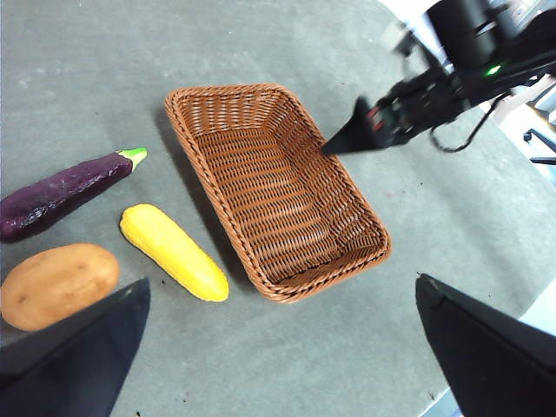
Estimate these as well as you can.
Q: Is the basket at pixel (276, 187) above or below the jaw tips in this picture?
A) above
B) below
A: A) above
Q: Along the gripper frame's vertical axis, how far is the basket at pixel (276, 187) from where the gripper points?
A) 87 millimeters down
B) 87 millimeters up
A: A) 87 millimeters down
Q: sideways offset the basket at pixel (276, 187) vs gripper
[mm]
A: 11 millimeters to the left
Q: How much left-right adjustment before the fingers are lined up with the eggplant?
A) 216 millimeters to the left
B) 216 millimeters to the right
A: A) 216 millimeters to the left
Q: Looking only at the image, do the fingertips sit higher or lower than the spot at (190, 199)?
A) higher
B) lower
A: B) lower
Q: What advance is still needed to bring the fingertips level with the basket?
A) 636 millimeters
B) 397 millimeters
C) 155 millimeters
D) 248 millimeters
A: B) 397 millimeters
